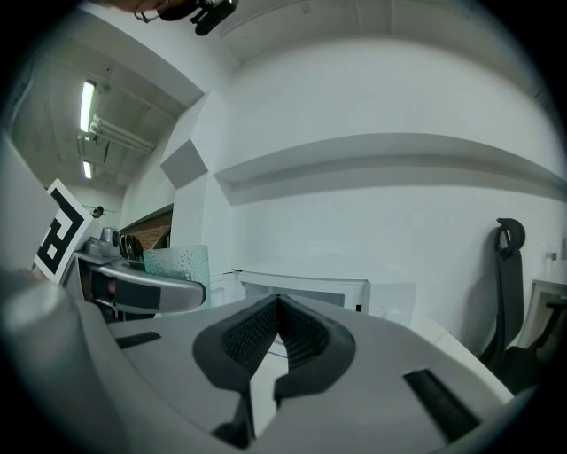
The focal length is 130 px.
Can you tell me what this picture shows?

A fisheye view from a grey gripper with black ridged fingers in a white-walled room, with a black-and-white marker on the left and a tall black object on the right.

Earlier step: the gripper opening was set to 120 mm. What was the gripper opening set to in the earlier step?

The gripper opening was set to 120 mm.

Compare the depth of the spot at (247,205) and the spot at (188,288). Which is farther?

spot at (247,205)

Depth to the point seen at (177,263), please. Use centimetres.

10.3

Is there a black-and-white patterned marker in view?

Yes, on the left.

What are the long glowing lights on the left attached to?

The ceiling

